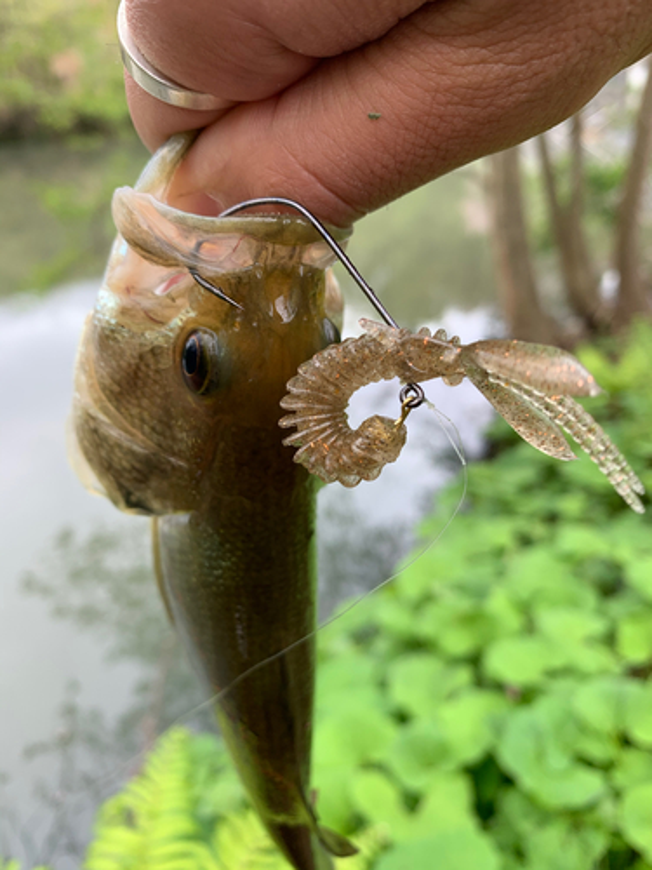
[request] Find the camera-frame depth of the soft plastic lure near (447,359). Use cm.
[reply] 12.4 cm
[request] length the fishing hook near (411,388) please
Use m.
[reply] 0.049 m
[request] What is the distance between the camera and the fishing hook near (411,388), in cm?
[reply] 13.5 cm
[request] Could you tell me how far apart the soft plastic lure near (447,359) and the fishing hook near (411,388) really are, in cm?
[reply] 1.3 cm
